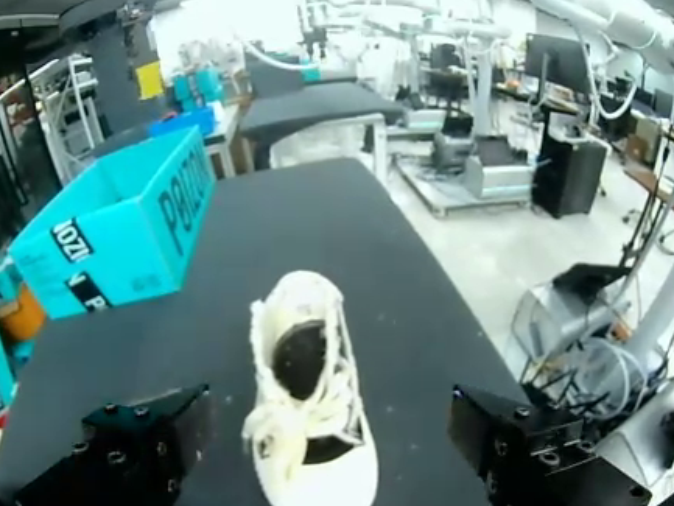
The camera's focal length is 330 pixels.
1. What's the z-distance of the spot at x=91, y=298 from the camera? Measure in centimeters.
Maybe 40.0 centimeters.
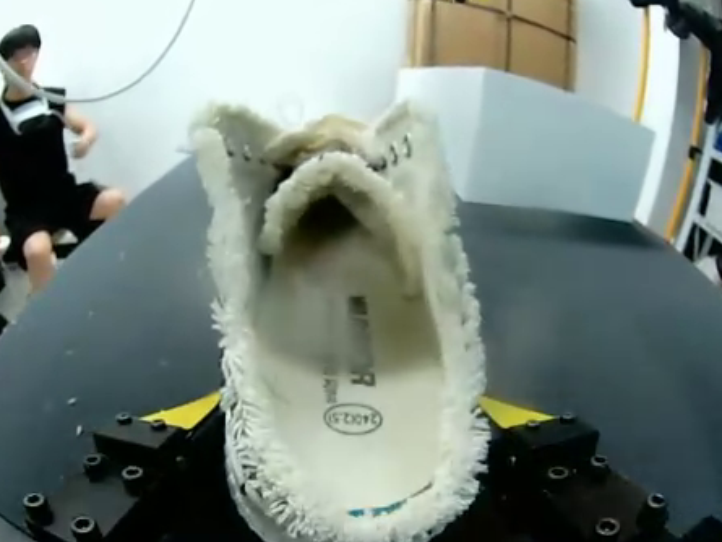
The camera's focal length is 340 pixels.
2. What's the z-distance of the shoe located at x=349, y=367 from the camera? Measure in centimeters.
Maybe 11.4 centimeters.
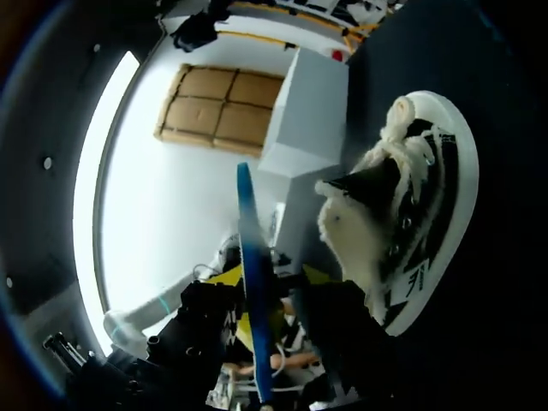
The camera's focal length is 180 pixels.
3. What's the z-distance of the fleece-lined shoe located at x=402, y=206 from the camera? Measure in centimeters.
Maybe 8.7 centimeters.
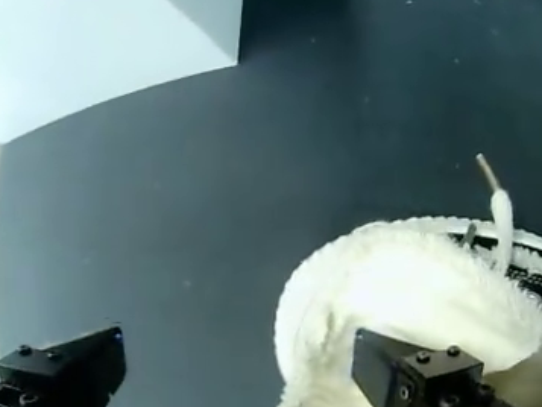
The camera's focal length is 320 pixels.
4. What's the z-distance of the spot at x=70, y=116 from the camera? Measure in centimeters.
Maybe 25.9 centimeters.
